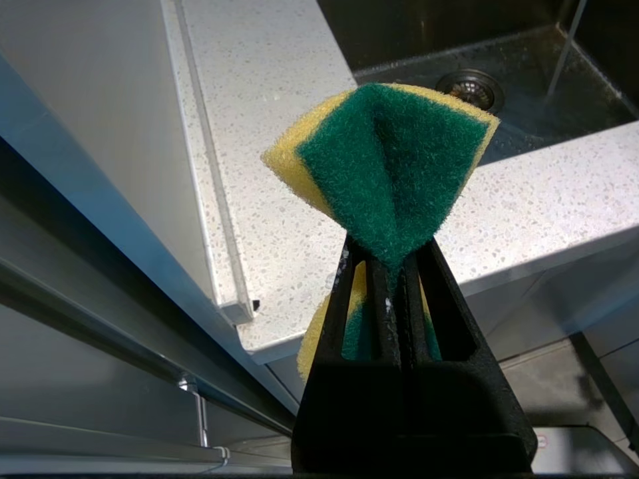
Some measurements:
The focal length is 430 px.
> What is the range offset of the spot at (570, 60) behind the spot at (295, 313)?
Approx. 42.2 cm
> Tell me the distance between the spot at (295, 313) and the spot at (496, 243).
Approx. 17.2 cm
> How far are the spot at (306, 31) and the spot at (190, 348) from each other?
Approx. 36.7 cm
